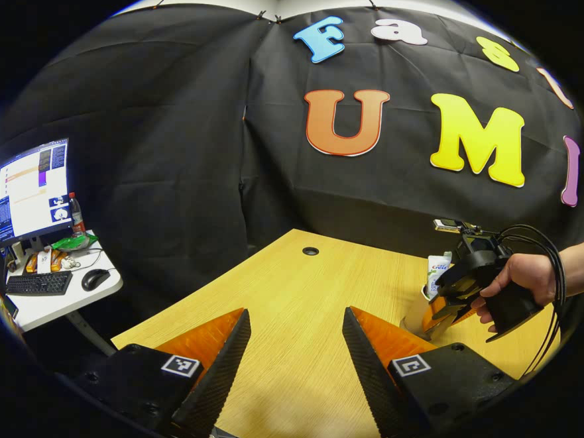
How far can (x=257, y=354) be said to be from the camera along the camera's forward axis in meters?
0.284

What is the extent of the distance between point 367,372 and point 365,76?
0.911 metres

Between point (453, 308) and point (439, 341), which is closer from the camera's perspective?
point (453, 308)

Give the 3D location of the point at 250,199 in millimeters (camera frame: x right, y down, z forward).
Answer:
(-192, -106, 976)

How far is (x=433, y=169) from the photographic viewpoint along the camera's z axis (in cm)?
58.4

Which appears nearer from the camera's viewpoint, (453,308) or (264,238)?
(453,308)

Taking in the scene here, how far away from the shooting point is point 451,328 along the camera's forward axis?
317 millimetres

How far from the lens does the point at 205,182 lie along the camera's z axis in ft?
2.724

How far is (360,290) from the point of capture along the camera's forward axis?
492 millimetres

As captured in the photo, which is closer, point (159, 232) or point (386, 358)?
point (386, 358)

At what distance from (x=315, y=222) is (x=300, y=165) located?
0.269 m

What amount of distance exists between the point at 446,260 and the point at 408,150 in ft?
1.465

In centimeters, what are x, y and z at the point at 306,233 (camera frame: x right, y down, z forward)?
(5.9, 6.8, 86.4)

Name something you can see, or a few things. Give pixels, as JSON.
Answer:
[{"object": "monitor", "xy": [28, 191]}]

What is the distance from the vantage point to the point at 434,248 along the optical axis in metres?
0.661

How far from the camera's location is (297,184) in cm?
84.0

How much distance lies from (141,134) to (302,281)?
2.614ft

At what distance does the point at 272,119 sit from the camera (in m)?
0.811
